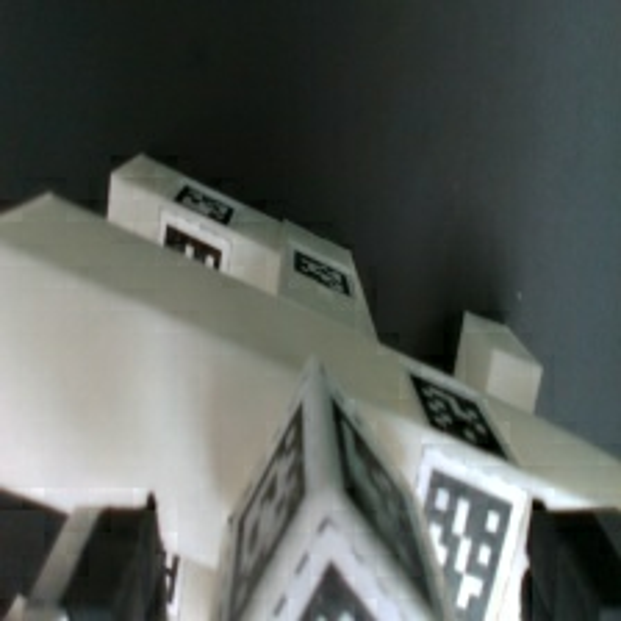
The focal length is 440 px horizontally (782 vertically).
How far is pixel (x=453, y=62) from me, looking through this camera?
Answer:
Approximately 0.183 m.
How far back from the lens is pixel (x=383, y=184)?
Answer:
Maybe 0.190 m.
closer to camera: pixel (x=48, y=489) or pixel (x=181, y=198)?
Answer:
Going with pixel (x=48, y=489).
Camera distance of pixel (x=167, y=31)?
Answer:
It's roughly 0.176 m from the lens.
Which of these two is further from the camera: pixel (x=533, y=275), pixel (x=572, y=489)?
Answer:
Pixel (x=533, y=275).
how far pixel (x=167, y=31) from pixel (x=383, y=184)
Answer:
0.095 m or so.
